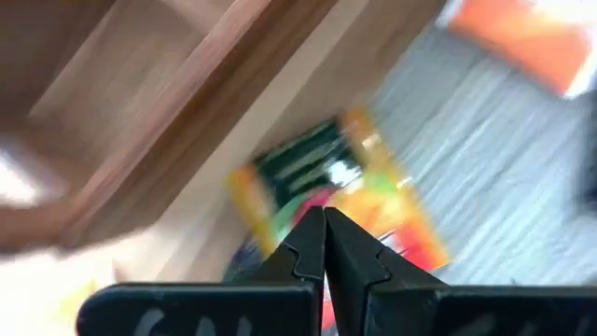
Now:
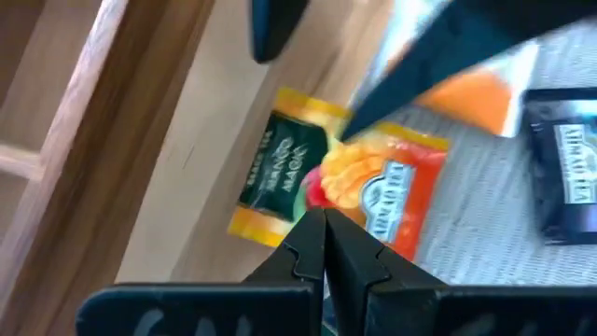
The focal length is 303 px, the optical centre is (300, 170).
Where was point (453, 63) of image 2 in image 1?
moved
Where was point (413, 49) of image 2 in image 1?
moved
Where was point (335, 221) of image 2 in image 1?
on the gripper
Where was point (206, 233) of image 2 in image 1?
[302, 108]
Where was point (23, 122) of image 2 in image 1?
out of view
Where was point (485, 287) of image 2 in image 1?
on the gripper
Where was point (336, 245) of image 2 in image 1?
on the gripper
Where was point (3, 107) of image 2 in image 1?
out of view
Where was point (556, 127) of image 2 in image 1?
out of view
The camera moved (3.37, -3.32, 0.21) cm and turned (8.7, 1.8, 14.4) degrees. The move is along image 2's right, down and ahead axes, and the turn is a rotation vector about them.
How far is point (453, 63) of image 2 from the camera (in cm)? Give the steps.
In image 1: it moved, so can't triangulate
Estimated depth ≈ 6.8 cm
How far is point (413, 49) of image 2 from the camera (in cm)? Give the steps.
In image 1: it moved, so can't triangulate
Estimated depth ≈ 7.3 cm
